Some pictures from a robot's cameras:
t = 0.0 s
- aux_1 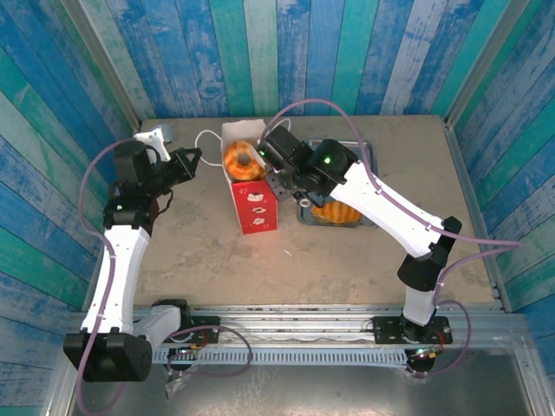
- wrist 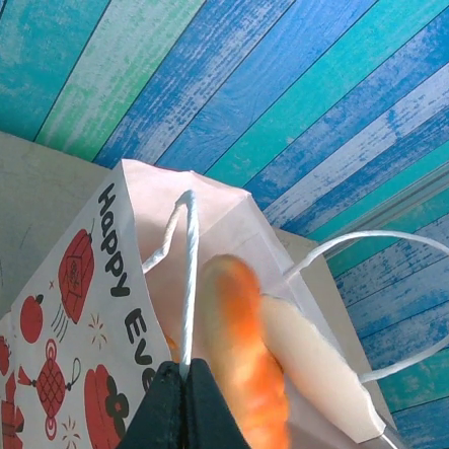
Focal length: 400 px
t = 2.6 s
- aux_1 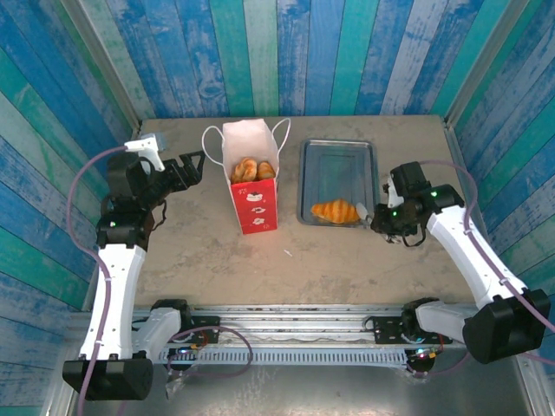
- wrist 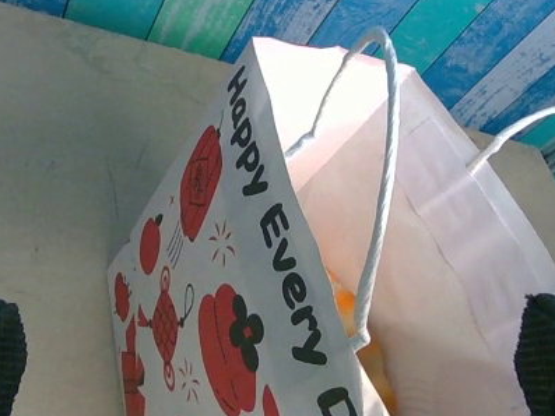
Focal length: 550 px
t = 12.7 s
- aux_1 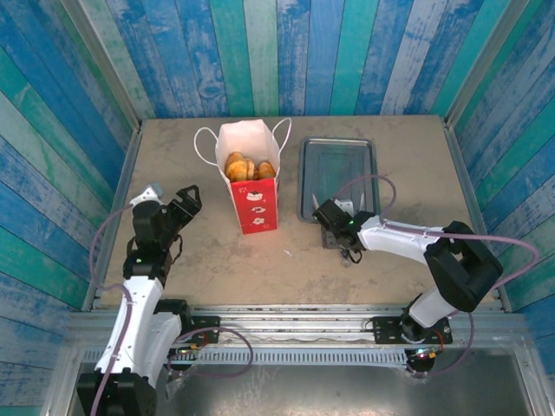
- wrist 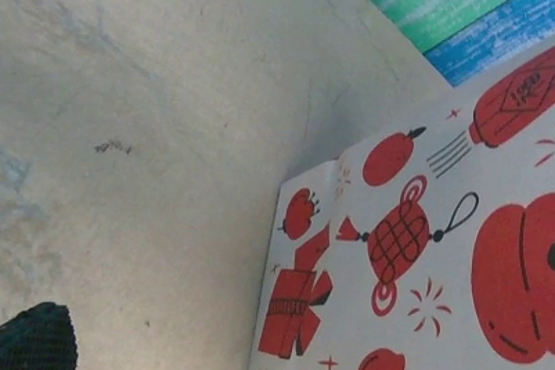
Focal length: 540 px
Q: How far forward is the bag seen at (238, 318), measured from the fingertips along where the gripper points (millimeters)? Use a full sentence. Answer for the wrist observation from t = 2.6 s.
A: In the gripper's forward direction, the gap from the tips to the bag seen at (238, 318) measures 108 mm.
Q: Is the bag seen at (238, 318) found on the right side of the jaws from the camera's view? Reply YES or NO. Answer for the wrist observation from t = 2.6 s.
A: NO
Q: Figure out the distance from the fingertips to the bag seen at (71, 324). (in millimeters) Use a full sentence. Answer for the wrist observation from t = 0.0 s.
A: The distance separating the bag seen at (71, 324) from the fingertips is 169 mm.
